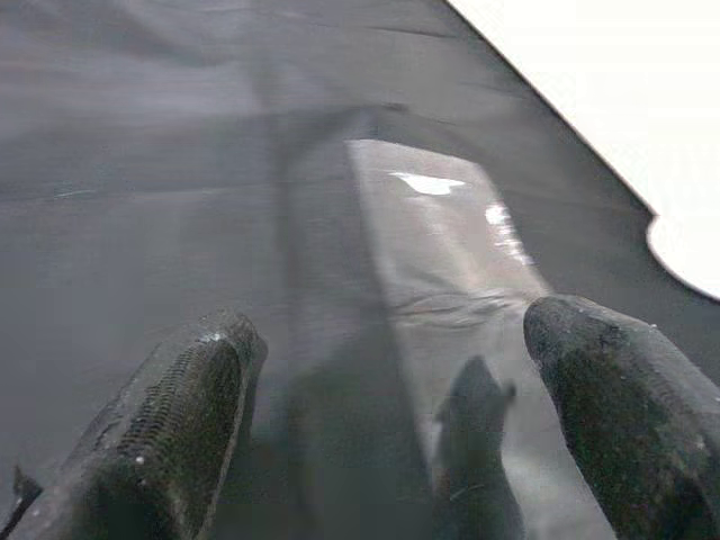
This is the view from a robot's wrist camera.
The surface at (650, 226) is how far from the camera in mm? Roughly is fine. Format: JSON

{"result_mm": 210}

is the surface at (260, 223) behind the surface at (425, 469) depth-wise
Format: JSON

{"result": true}

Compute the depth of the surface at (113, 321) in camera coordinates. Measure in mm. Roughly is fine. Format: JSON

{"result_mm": 120}

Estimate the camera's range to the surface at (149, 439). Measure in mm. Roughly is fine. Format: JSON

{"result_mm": 61}

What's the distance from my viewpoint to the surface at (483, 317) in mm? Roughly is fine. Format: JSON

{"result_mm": 144}

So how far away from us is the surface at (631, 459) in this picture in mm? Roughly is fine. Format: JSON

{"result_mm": 68}

